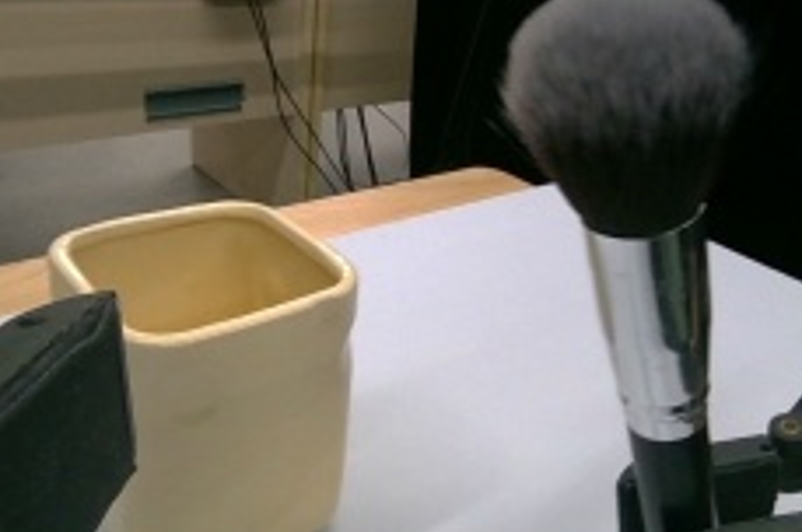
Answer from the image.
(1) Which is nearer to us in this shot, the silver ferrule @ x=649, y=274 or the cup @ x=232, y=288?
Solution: silver ferrule
